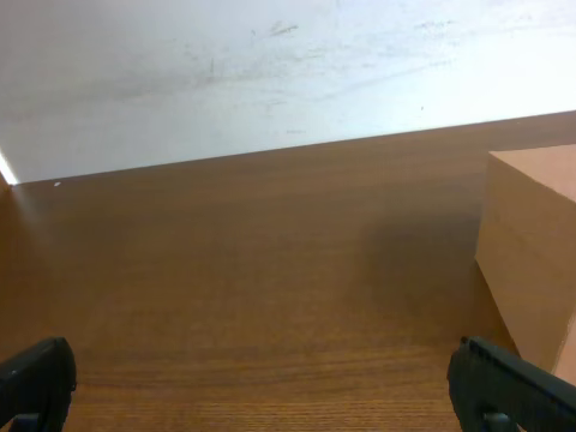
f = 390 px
Along the optical axis, what's the offset from the container near (568, 240) to point (144, 354)? Roughly is fine. Use a full sentence.
The range offset of point (144, 354) beyond the container near (568, 240) is 0.11 metres.
What depth would a depth sensor at the camera report for point (141, 147)? Roughly is fine. Use a full sentence.
Looking through the camera, point (141, 147) is about 0.63 metres away.
Which one is less deep in the scene, point (231, 413) or point (40, 197)? Use a full sentence.
Between point (231, 413) and point (40, 197), the one more in the foreground is point (231, 413).
i need the depth for point (359, 304)
Roughly is fine. Use a full sentence.
The depth of point (359, 304) is 0.32 metres.
